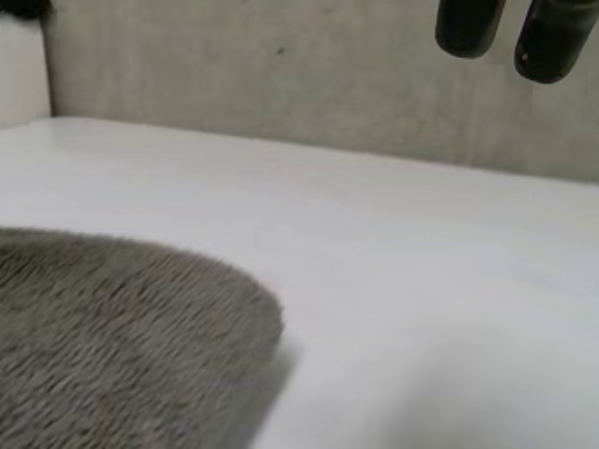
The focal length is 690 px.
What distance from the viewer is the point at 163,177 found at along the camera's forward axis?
2.127 feet

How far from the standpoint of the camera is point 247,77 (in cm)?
76.9

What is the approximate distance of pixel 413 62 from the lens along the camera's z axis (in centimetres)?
67.5

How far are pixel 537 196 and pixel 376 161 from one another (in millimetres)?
167

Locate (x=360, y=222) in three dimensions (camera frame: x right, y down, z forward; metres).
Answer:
(0.045, -0.001, 0.519)

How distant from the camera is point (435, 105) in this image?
67.6 centimetres

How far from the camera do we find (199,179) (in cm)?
64.1

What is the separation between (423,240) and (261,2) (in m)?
0.373

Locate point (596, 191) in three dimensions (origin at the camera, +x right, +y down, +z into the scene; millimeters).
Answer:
(251, -28, 605)

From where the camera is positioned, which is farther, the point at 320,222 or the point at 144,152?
the point at 144,152

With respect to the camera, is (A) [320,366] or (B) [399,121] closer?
(A) [320,366]

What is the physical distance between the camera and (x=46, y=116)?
912mm

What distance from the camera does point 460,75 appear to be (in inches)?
25.88

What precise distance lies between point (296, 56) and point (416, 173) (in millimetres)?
189

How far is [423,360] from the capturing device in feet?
1.060

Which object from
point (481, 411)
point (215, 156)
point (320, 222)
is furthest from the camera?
point (215, 156)

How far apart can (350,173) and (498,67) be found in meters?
0.162

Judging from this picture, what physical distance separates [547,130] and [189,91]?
0.402 meters

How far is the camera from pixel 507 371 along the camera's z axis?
31.8cm

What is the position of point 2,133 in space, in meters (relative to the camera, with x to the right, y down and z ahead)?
(-0.367, -0.113, 0.830)

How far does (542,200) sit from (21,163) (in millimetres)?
506

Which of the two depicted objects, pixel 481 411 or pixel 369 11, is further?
pixel 369 11

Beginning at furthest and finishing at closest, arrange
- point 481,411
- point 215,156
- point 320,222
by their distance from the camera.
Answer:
1. point 215,156
2. point 320,222
3. point 481,411
